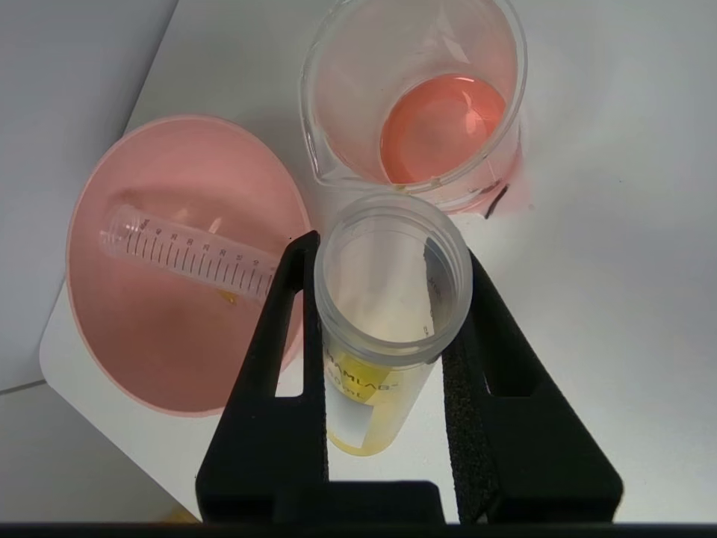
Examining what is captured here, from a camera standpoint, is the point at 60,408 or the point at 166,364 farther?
the point at 60,408

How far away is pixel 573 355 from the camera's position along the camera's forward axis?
25.2 centimetres

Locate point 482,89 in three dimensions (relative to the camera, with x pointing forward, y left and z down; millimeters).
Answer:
(259, -65, -96)

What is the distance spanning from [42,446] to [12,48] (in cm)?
35.4

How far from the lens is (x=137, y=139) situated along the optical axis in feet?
0.790

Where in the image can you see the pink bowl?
(160,351)

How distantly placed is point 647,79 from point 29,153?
343 millimetres

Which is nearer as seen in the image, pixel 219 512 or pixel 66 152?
pixel 219 512

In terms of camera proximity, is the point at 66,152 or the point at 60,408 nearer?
the point at 66,152

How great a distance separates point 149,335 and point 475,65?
23.6 cm

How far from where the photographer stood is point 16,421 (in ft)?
1.248

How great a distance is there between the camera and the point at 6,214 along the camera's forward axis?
11.26 inches

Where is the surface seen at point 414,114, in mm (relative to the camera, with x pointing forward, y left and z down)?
(270, -31, -86)

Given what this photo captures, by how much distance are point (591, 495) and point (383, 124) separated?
0.237 metres

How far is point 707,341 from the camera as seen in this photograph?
0.770 feet

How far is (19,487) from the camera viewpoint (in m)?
0.429

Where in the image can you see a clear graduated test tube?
[190,253]

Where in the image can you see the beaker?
(339, 112)

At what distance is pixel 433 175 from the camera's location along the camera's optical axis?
0.268 metres

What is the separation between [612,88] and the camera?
9.55 inches
